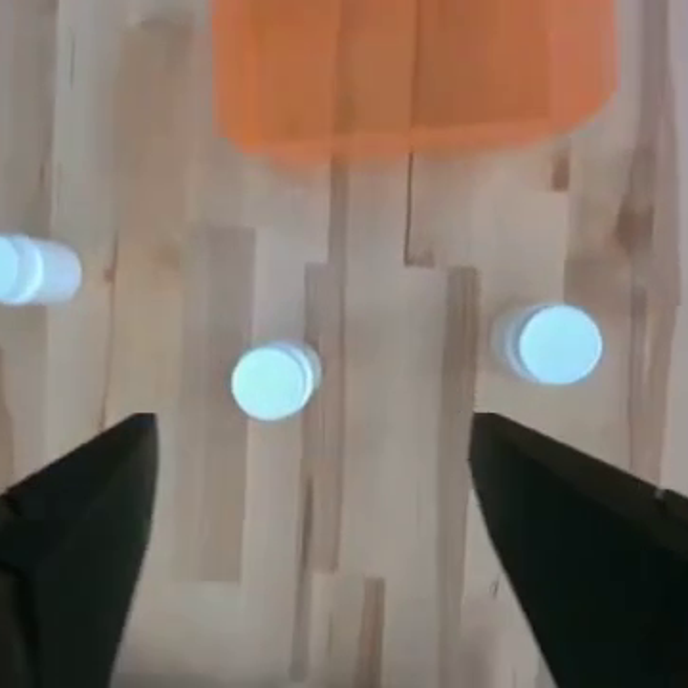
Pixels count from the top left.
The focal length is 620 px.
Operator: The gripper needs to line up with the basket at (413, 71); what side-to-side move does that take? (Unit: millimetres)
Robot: right 70 mm
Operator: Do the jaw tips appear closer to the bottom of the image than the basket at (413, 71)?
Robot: yes
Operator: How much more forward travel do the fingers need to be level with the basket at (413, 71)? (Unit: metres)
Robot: 0.289 m
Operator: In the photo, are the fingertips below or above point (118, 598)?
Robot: above
